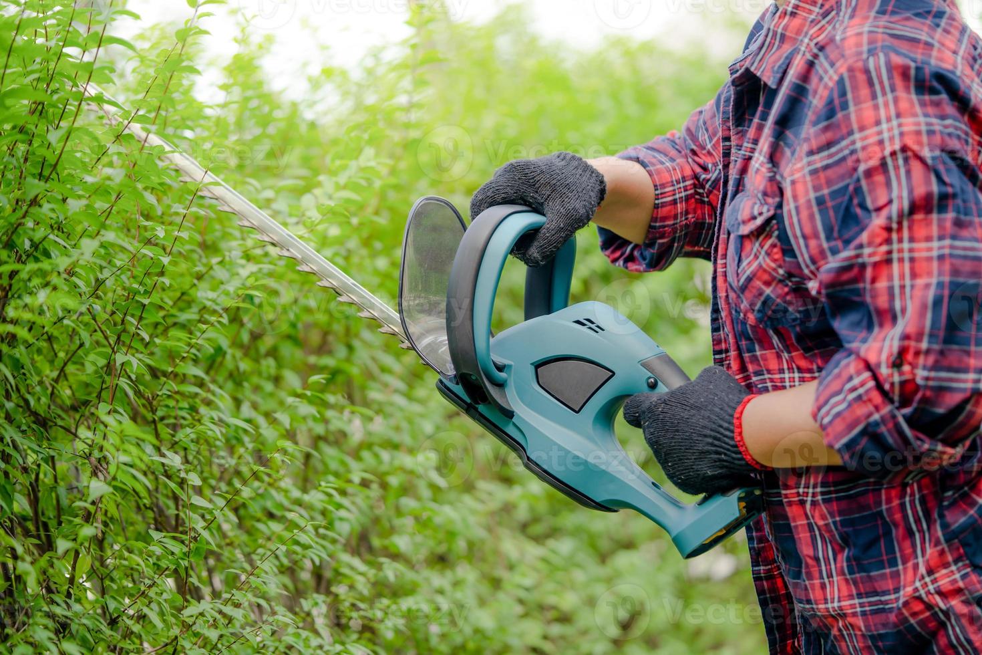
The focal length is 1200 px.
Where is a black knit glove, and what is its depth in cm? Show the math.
Position in the image: (695, 432)
Opposite edges: (669, 391), (731, 489)
Apparent span = √((731 − 669)² + (489 − 391)²) = 116 px
Actual span ≈ 10.7 cm
Depth = focal length × actual span ÷ apparent span = 1200 × 10.7 ÷ 116 = 110.7 cm
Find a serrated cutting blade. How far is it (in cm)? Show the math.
Position in the image: (263, 225)
Opposite edges: (83, 89), (405, 334)
Apparent span = √((405 − 83)² + (334 − 89)²) = 405 px
Actual span ≈ 44.3 cm
Depth = focal length × actual span ÷ apparent span = 1200 × 44.3 ÷ 405 = 131.3 cm
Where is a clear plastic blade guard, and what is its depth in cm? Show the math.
Position in the image: (428, 278)
Opposite edges: (426, 364), (430, 196)
Apparent span = √((430 − 426)² + (364 − 196)²) = 168 px
Actual span ≈ 17.3 cm
Depth = focal length × actual span ÷ apparent span = 1200 × 17.3 ÷ 168 = 123.6 cm
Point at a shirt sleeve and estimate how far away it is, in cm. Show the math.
Position in the image: (676, 196)
Opposite edges: (646, 270), (721, 91)
Apparent span = √((721 − 646)² + (270 − 91)²) = 194 px
Actual span ≈ 20.7 cm
Depth = focal length × actual span ÷ apparent span = 1200 × 20.7 ÷ 194 = 128.0 cm
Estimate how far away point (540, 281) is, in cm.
130.7
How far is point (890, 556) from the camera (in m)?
1.035
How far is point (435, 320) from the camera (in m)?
1.240
